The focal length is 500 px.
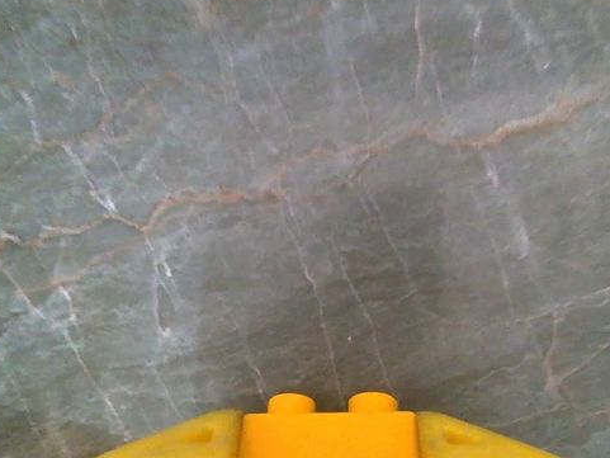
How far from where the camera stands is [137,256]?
111 mm

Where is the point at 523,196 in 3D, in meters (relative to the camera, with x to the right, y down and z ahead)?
(0.045, -0.007, 0.100)

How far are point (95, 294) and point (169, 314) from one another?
0.057 feet

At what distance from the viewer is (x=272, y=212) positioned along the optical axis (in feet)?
0.352

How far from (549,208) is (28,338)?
118 millimetres

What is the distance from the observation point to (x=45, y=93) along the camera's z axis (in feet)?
0.377

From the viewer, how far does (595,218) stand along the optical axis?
9.8 centimetres

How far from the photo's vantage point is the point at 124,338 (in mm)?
111

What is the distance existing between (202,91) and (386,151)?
0.042 m

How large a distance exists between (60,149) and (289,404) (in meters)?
0.076

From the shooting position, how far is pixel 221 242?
10.9 centimetres

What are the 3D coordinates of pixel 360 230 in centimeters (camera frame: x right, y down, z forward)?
(1.2, 0.0, 10.5)

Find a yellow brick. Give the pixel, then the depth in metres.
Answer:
(325, 439), 0.082 metres

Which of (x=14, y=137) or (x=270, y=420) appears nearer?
(x=270, y=420)

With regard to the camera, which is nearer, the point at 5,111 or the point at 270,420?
the point at 270,420

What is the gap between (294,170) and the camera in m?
0.107

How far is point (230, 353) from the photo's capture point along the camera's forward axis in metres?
0.108

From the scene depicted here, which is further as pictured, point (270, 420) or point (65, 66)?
point (65, 66)
